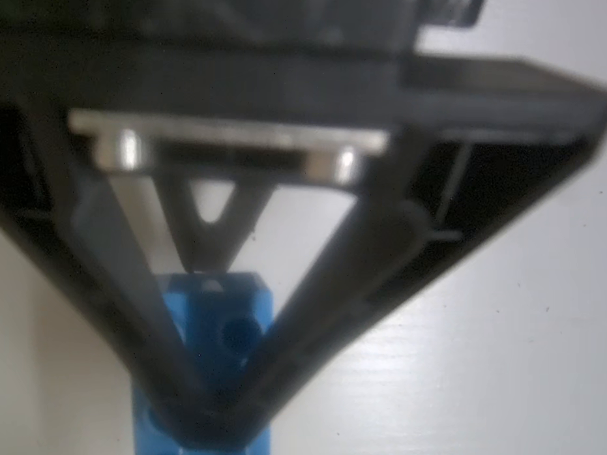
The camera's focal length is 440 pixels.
Q1. From the camera, how far is point x=600, y=31?
A: 189 millimeters B: 407 millimeters
A1. A

Q2. Would point x=429, y=364 be more than 400 millimeters from the camera in this shot?
A: No B: Yes
A2. A

Q3. Is the separation between point x=605, y=450 and the camera under 400 millimeters?
A: No B: Yes
A3. B

